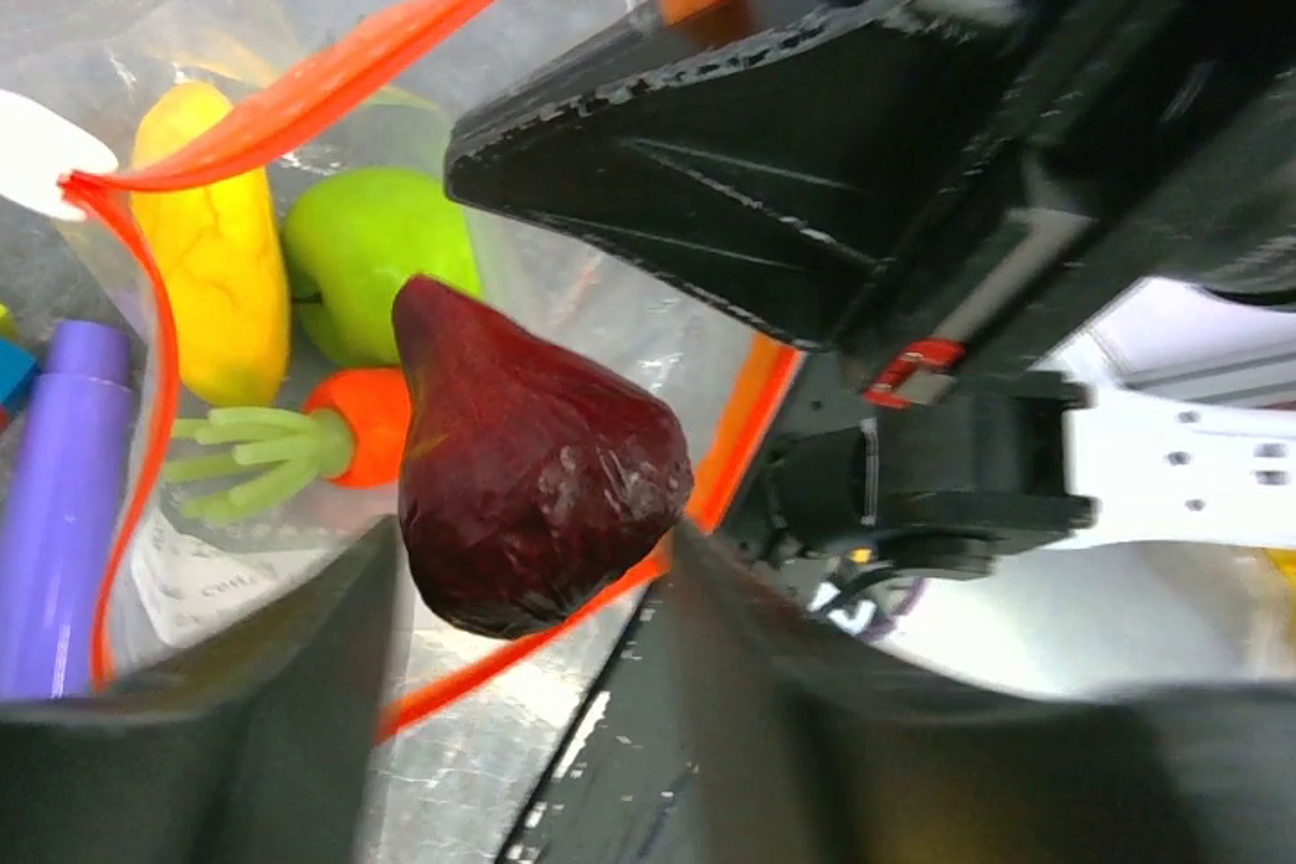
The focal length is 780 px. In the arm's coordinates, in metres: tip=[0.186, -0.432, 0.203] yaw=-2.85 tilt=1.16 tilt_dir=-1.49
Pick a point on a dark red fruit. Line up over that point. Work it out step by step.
Dark red fruit: pixel (546, 468)
Going straight down, the gripper lands at: (535, 531)
Gap right in the picture ~ -0.012 m
Gap up in the picture ~ 0.007 m
Picture right, in the arm's axes = (cos(yaw), sin(yaw)) = (cos(-2.85), sin(-2.85)) = (-0.958, -0.287)
Picture up, in the arm's axes = (-sin(yaw), cos(yaw)) = (0.287, -0.958)
Move = gap right * picture right + gap up * picture up = -0.012 * (-0.958, -0.287) + 0.007 * (0.287, -0.958) = (0.014, -0.003) m
Goal = tip + move = (0.186, -0.432) + (0.014, -0.003) = (0.200, -0.435) m
Distance to move = sqrt(0.014**2 + (-0.003)**2) = 0.014 m
Lined up already (within 0.02 m)? 0.014 < 0.02, so yes
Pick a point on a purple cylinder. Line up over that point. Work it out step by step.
Purple cylinder: pixel (69, 472)
Going straight down, the gripper lands at: (535, 531)
Gap right in the picture ~ -0.095 m
Gap up in the picture ~ 0.031 m
Picture right, in the arm's axes = (cos(yaw), sin(yaw)) = (cos(-2.85), sin(-2.85)) = (-0.958, -0.287)
Picture up, in the arm's axes = (-sin(yaw), cos(yaw)) = (0.287, -0.958)
Move = gap right * picture right + gap up * picture up = -0.095 * (-0.958, -0.287) + 0.031 * (0.287, -0.958) = (0.100, -0.002) m
Goal = tip + move = (0.186, -0.432) + (0.100, -0.002) = (0.286, -0.434) m
Distance to move = sqrt(0.100**2 + (-0.002)**2) = 0.100 m
Lined up already (within 0.02 m)? 0.100 >= 0.02, so no
